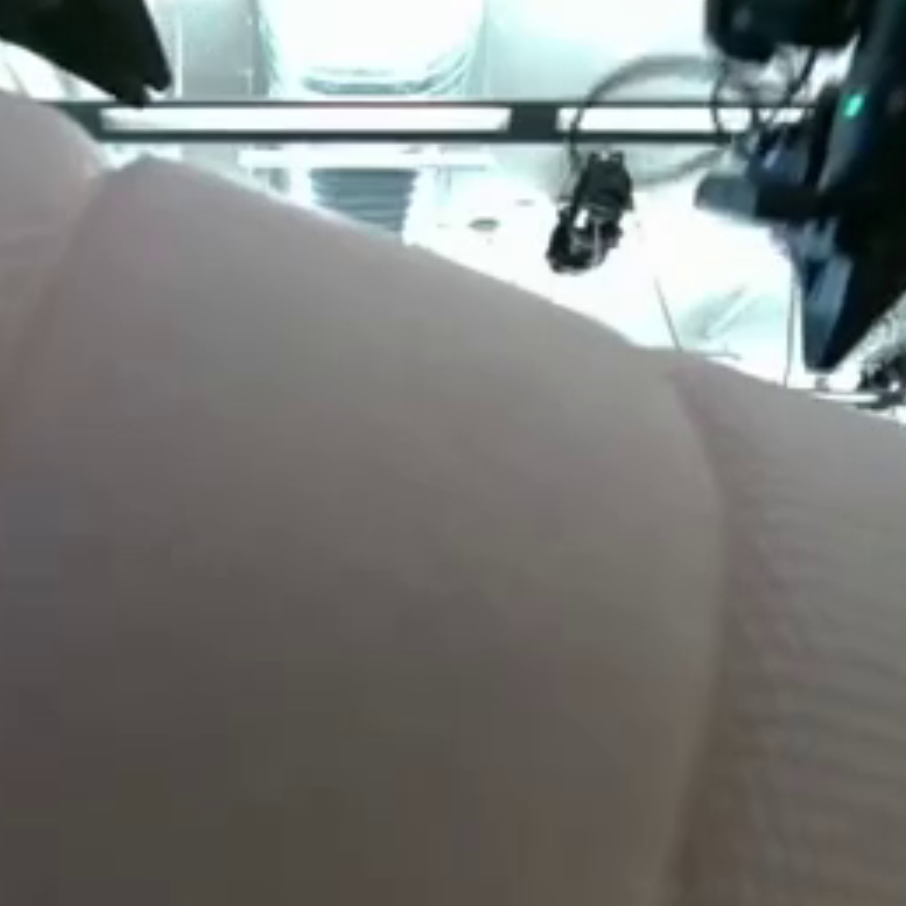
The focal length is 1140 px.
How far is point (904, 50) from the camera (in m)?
0.54
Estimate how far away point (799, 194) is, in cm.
54.2
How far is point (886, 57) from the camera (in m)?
0.55
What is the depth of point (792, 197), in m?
0.54
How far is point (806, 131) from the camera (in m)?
0.59
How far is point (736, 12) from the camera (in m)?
0.59
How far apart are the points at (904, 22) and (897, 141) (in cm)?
5.3
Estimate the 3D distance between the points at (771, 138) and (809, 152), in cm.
2.6
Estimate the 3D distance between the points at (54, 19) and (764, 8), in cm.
35.7
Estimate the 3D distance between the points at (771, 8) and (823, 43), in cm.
3.6
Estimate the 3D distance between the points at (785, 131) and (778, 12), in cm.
5.9
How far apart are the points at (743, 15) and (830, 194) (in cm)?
10.7
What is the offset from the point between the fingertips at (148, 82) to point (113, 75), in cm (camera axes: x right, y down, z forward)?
-1.4, 0.0, -0.7
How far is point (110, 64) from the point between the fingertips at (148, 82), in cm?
1.8
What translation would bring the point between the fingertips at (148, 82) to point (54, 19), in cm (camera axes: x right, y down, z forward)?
-3.7, -1.9, -1.8
